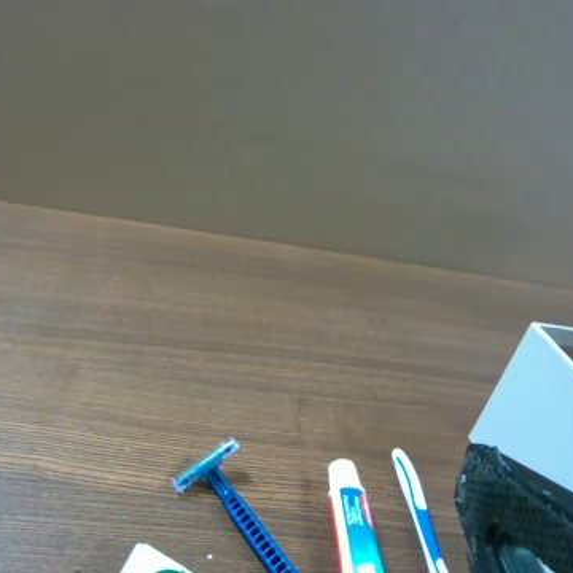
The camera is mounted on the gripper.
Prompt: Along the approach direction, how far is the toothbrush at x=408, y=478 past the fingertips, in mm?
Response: 162 mm

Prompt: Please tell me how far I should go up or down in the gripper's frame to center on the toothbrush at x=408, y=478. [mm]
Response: down: 172 mm

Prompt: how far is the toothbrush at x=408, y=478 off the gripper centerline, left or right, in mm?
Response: right: 120 mm

